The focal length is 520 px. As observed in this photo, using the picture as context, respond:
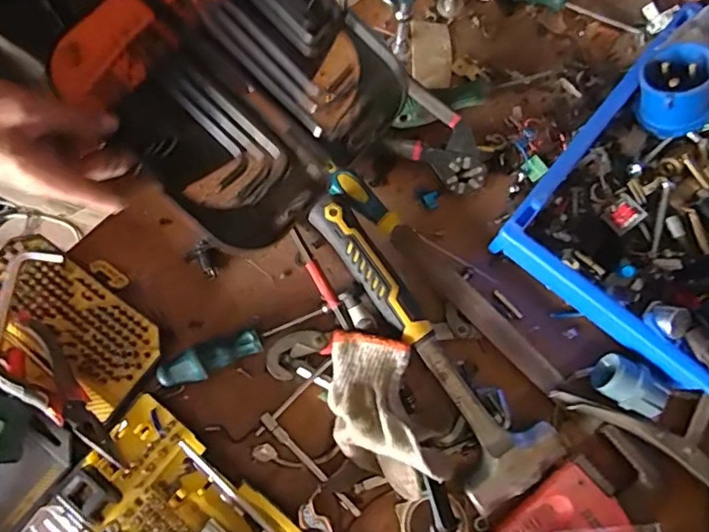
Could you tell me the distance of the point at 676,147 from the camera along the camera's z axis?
1.640 feet

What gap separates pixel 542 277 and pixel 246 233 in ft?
0.866

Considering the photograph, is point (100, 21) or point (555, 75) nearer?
point (100, 21)

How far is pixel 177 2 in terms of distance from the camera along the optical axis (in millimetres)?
385

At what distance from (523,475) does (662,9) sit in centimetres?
53.0

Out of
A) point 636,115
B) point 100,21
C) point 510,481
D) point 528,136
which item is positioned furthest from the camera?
point 528,136

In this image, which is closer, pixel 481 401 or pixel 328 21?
pixel 328 21

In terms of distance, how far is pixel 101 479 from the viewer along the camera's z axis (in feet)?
1.358

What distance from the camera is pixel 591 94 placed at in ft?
1.855

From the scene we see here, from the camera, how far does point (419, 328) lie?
17.91 inches

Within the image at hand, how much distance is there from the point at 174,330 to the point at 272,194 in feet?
0.582

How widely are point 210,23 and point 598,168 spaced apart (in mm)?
361

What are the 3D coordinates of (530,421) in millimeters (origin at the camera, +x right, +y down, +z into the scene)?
(155, 137, 461)

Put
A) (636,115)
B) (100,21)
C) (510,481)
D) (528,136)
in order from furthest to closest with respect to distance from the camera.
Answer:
1. (528,136)
2. (636,115)
3. (510,481)
4. (100,21)

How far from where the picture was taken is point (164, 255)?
501 millimetres

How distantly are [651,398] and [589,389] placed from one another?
0.047 metres

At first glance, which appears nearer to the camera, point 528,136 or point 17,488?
point 17,488

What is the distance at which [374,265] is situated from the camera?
46.3cm

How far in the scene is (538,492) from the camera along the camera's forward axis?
44.1cm

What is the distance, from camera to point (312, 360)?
0.478 m

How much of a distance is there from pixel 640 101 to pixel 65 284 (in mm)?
555

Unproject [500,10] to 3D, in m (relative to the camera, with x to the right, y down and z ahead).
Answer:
(0.169, -0.295, 0.596)

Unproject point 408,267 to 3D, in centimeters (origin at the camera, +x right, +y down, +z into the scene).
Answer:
(5.2, 0.2, 49.6)
